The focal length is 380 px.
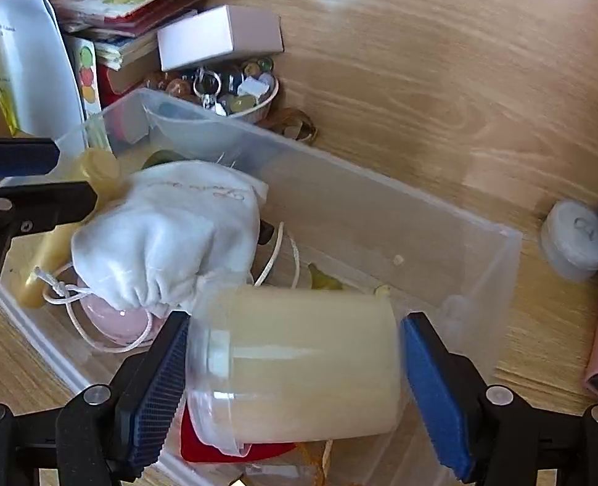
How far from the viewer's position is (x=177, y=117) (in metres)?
0.234

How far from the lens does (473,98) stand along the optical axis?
0.249m

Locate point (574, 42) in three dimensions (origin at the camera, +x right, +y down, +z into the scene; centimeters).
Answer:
(19.0, -13.4, 18.2)

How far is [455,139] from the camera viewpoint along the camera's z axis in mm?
279

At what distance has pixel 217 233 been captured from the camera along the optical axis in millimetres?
154

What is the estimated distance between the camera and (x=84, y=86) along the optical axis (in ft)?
0.811

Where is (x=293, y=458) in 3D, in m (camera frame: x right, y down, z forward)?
(-0.002, 0.104, 0.163)

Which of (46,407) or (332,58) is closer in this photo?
(46,407)

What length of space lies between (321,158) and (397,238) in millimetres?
59

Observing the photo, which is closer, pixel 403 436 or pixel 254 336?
pixel 254 336

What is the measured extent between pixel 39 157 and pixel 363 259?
185 millimetres

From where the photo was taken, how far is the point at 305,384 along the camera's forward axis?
97 millimetres

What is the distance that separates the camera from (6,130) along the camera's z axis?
241 millimetres

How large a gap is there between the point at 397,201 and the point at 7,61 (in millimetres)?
387

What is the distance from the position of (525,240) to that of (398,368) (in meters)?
0.227

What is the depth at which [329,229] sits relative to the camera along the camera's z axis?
0.224 meters

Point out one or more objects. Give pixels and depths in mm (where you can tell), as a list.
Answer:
- clear lid [213, 389]
- small round tin [573, 235]: 235 mm

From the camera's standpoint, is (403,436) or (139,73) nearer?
(403,436)
